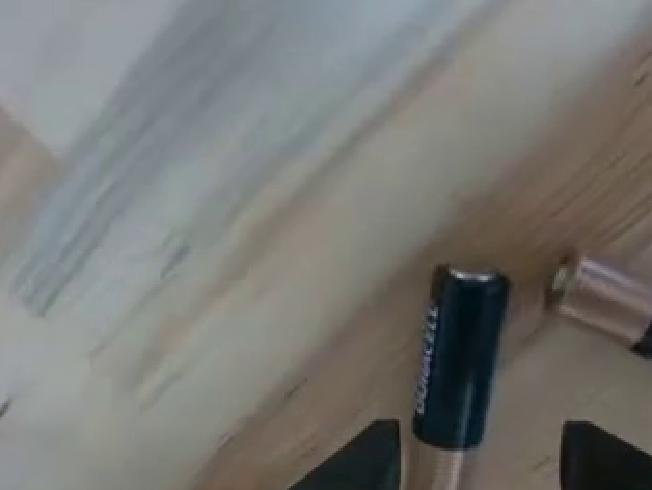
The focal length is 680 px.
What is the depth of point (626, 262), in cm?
12.5
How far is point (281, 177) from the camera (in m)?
0.12
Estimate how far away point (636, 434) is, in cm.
13.8
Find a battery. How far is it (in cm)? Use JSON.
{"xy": [470, 291], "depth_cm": 11.8}
